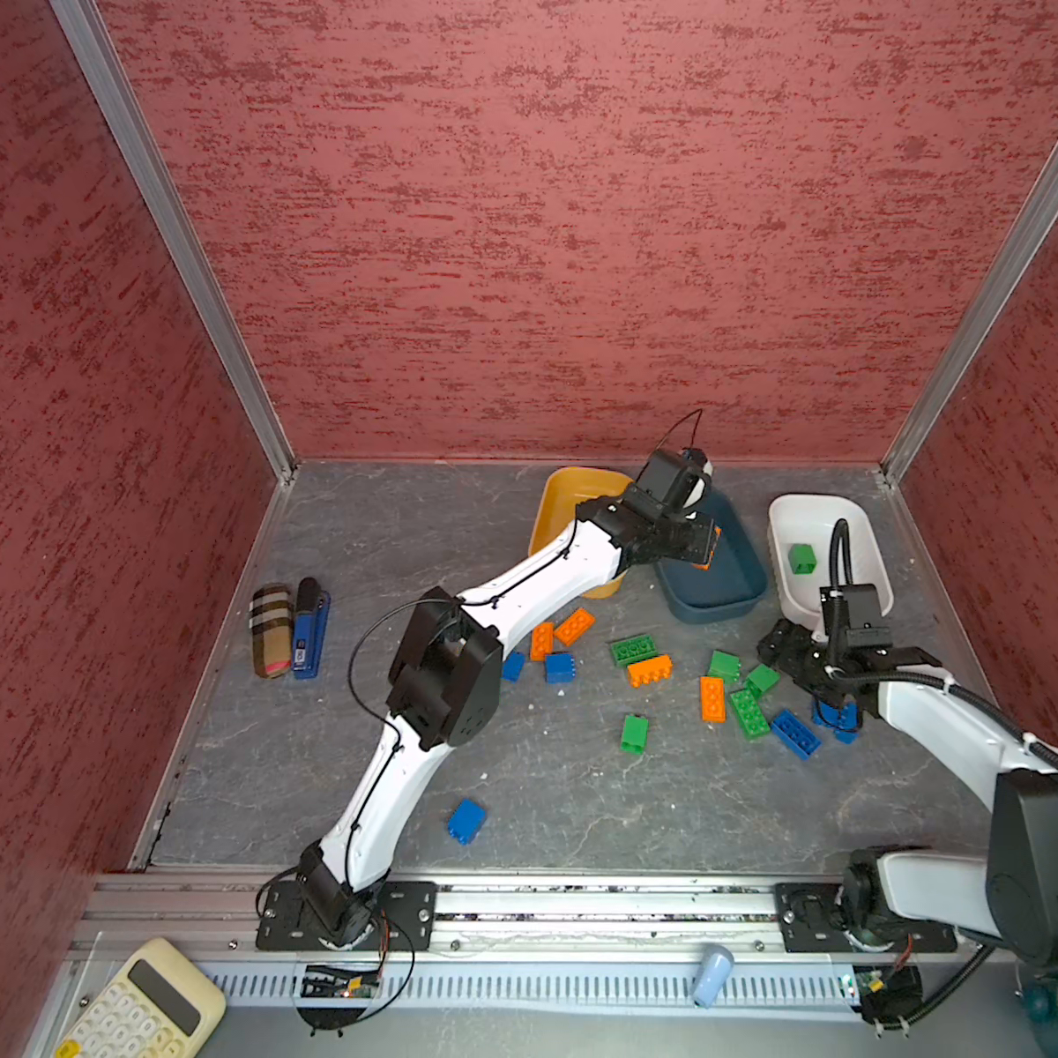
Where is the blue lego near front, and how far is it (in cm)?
(465, 818), 83.1 cm
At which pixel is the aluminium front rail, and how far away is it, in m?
(482, 920), 0.765 m
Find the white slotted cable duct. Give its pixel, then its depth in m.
(831, 983), 0.717 m
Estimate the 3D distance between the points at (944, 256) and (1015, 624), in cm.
56.0
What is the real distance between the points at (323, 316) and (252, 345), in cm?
15.0
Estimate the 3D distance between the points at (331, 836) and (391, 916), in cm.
18.3
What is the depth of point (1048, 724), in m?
0.89
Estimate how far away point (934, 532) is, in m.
1.17
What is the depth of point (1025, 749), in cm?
48.7
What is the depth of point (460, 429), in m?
1.22
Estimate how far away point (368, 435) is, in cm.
122.5
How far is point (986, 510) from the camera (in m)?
1.02
